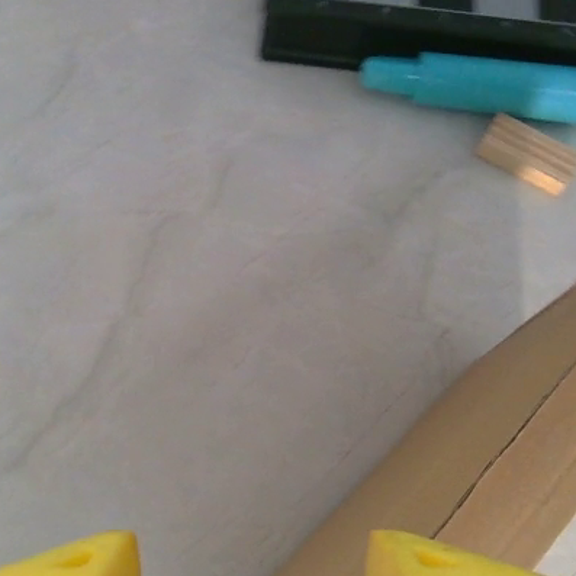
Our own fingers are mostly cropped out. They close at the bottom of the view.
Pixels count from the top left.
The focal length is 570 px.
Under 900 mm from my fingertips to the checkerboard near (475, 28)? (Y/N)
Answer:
Y
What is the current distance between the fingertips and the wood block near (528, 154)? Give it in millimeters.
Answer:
about 364 mm
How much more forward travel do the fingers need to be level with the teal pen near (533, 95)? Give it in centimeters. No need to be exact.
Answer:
about 33 cm
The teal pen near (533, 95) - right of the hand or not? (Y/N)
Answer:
Y
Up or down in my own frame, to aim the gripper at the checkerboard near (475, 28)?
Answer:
up
